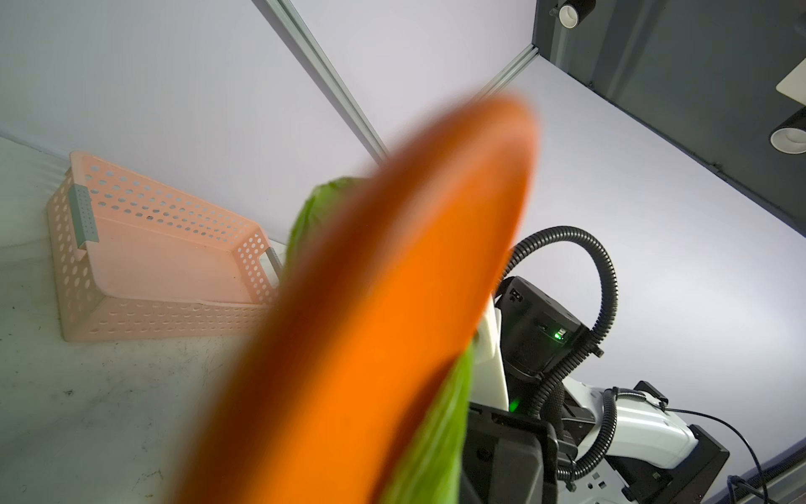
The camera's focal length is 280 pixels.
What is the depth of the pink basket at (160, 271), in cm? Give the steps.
Real span ≈ 21.5 cm
Edge pixels: (157, 182), (164, 336)
Apparent span = sqrt((164 - 157)^2 + (336 - 182)^2) = 154 px
Distance from the camera = focal length * real span / apparent span = 280 * 21.5 / 154 = 39.1 cm
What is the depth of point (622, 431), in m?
0.280
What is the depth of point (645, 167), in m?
0.711
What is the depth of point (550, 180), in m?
0.787
